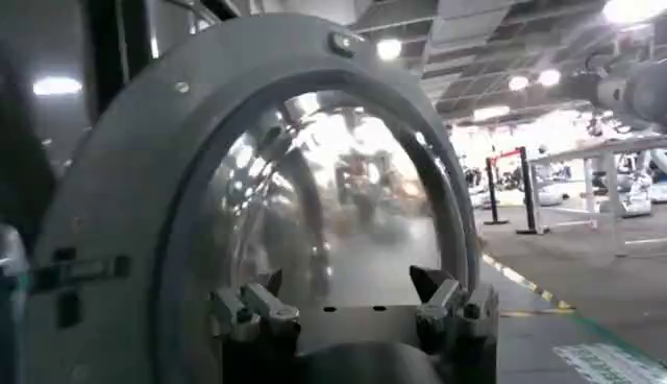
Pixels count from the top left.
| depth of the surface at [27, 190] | 0.215 m |
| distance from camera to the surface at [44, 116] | 0.236 m |
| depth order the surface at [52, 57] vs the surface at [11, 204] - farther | the surface at [52, 57] |
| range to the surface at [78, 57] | 0.272 m |
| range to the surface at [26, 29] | 0.232 m |
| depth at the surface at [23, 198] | 0.212 m |
